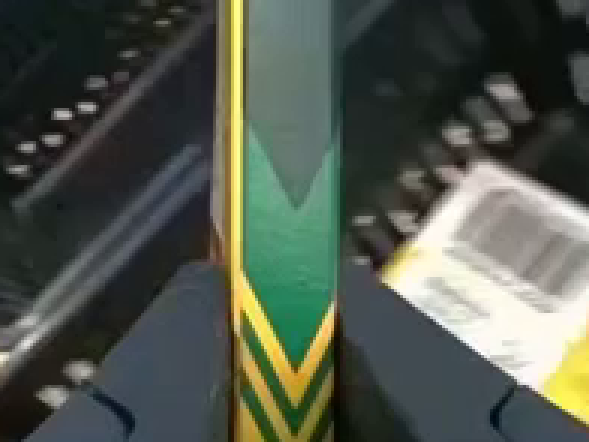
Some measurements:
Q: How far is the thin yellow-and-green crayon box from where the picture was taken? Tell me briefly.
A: About 91 mm from the camera.
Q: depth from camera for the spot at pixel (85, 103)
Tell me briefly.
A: Roughly 291 mm from the viewpoint.
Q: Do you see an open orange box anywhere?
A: no
